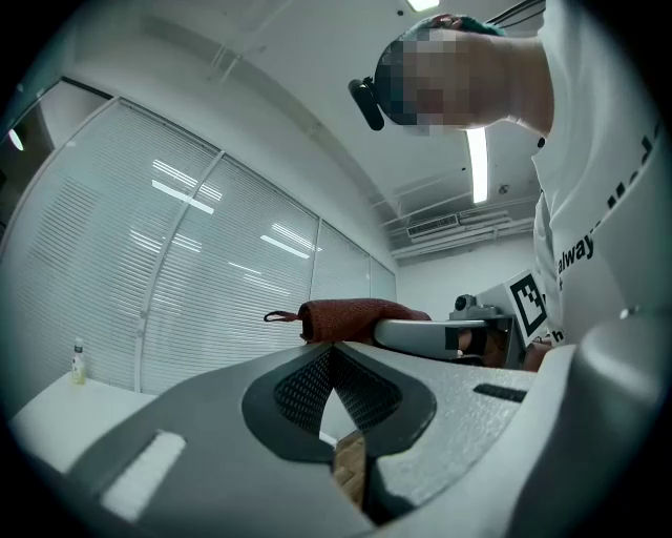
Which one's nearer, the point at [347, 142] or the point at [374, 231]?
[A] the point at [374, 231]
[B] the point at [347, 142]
[B] the point at [347, 142]
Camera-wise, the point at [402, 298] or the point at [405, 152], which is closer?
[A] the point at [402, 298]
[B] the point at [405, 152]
[B] the point at [405, 152]
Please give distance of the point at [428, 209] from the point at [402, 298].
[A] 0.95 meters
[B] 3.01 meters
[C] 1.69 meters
[C] 1.69 meters
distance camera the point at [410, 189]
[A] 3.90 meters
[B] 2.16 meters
[B] 2.16 meters
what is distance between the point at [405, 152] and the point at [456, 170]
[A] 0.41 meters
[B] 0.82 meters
[B] 0.82 meters
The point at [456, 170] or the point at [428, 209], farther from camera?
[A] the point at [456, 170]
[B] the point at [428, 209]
[B] the point at [428, 209]
